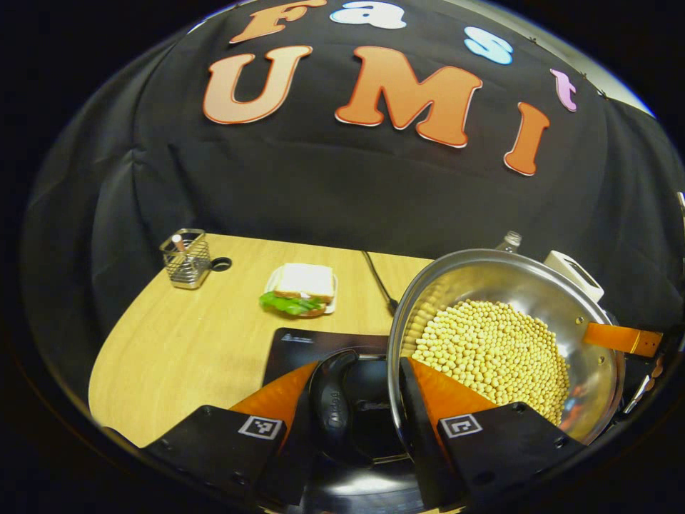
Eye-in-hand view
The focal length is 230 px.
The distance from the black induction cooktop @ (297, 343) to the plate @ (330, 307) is 123mm.
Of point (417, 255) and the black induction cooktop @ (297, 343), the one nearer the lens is the black induction cooktop @ (297, 343).
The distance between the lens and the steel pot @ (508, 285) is 219mm.
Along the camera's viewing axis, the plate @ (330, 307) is 408mm out.
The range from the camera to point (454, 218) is 635mm.
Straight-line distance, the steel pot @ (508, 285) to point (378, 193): 454mm.
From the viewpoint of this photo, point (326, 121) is 470mm away.
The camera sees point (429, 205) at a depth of 614mm.
